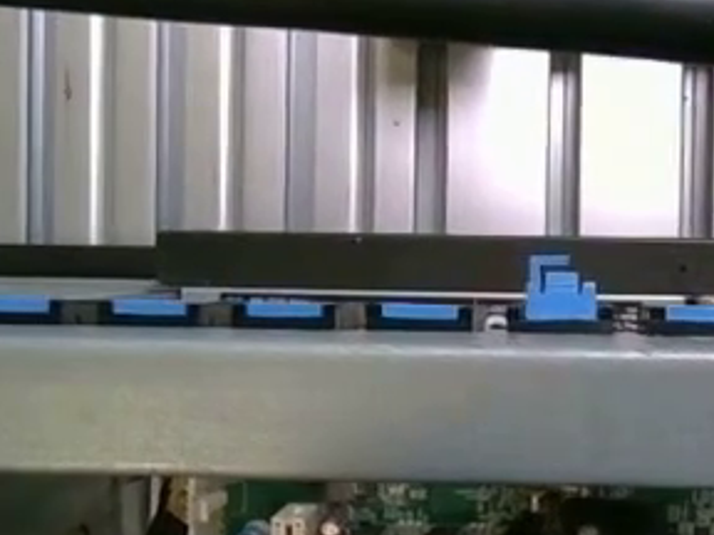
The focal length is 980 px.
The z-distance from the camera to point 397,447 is 0.119 metres.
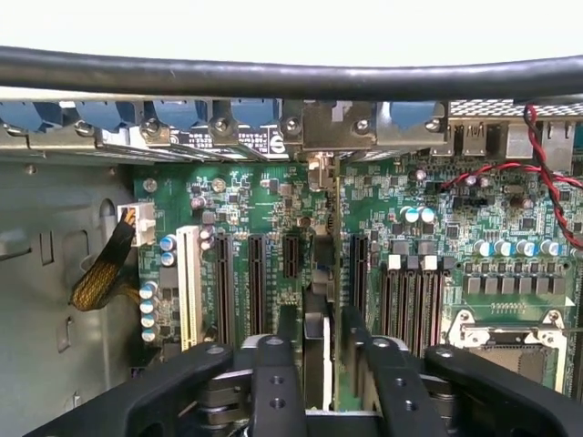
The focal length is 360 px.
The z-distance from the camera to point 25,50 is 0.060 metres.
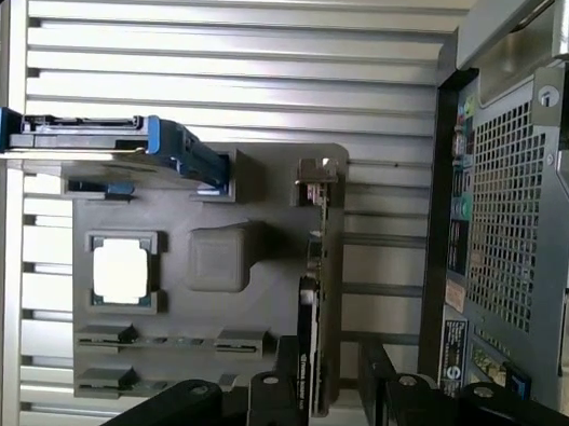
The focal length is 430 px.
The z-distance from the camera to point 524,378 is 0.185 metres.
